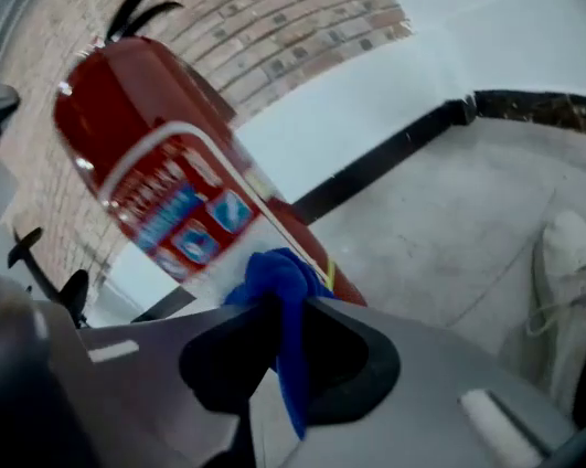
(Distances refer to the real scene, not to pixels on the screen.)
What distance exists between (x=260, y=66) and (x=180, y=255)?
1.581 ft

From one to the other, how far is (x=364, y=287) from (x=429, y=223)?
171mm

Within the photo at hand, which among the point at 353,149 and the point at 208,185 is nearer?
the point at 208,185

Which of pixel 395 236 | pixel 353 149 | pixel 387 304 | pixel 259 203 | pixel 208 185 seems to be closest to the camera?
pixel 208 185

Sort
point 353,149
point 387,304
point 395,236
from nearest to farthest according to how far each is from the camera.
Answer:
point 387,304 → point 395,236 → point 353,149

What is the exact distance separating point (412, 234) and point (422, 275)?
0.280ft

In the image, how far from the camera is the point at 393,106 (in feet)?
1.11

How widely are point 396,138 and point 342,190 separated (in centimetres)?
22.2

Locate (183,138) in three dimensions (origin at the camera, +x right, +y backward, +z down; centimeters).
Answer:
(-6.3, -7.6, -5.3)

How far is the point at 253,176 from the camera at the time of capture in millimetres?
113

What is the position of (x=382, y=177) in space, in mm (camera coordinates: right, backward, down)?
(259, -427, -161)

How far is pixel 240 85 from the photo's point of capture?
0.32m

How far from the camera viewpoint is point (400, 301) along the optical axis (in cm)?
21.8

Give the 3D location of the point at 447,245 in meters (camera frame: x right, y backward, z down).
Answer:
(0.250, -0.213, 0.025)

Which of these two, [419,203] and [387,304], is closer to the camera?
[387,304]

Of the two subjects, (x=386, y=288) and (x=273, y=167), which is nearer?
(x=386, y=288)

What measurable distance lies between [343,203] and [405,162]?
0.22m

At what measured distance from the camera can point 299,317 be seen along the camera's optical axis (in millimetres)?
105

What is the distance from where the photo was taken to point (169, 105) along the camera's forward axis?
70mm

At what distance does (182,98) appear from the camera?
0.08 meters

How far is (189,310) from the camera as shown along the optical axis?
60.0 centimetres

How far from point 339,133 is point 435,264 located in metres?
0.37

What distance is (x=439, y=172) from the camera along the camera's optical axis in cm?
29.8
